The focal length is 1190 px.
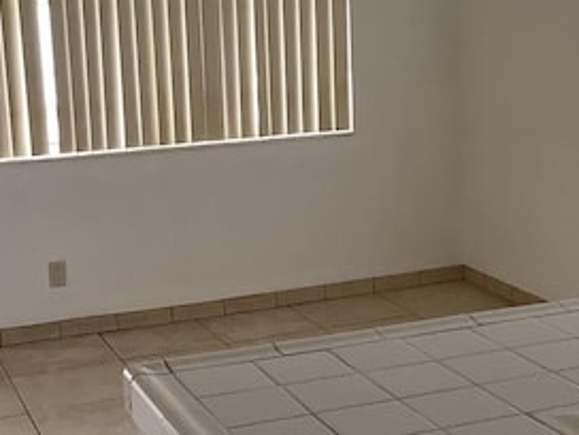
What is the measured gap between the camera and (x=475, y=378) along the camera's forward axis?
61.1 inches

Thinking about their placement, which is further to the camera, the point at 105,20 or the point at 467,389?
the point at 105,20

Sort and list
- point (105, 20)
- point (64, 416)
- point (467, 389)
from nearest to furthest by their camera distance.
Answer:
point (467, 389), point (64, 416), point (105, 20)

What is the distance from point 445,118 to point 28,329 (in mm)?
2193

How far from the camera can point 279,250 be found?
554 centimetres

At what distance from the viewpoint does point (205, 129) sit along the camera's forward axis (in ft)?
17.4

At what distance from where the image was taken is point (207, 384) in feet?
5.18

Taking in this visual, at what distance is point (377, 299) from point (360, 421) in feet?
13.9

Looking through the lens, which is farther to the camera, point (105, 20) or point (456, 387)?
point (105, 20)

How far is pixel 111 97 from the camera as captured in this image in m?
5.11

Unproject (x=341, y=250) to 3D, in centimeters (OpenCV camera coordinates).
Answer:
(25, 16, 566)

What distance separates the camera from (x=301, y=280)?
18.4ft

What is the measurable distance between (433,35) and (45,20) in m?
1.82

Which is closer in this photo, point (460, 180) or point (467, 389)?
point (467, 389)

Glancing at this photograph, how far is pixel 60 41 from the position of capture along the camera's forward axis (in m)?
4.97

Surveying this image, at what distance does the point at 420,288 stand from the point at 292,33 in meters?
1.40

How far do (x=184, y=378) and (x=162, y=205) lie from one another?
12.2ft

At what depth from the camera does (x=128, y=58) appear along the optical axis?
16.8 feet

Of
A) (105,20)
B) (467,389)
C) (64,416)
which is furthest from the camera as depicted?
(105,20)

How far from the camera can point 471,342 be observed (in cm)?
170

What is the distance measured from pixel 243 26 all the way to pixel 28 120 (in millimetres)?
1041

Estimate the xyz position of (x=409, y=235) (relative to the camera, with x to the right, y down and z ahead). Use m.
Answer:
(0.59, 0.09, 5.78)

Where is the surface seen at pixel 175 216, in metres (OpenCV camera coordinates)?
(-0.51, 0.00, 5.32)
